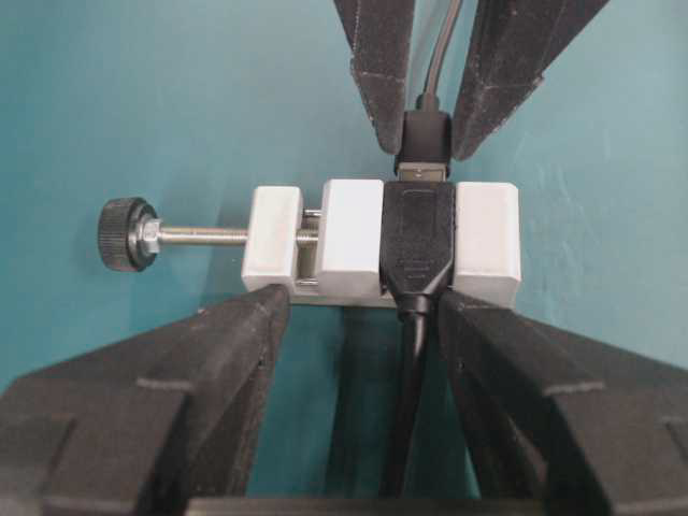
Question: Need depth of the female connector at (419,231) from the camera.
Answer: 15.9cm

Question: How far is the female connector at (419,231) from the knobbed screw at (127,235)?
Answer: 7.1cm

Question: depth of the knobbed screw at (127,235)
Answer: 16.7cm

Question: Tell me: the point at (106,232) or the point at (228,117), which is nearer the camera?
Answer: the point at (106,232)

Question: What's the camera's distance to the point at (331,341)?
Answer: 17.2cm

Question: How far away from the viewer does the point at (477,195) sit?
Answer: 16.1cm

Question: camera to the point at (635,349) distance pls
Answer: 16.5cm

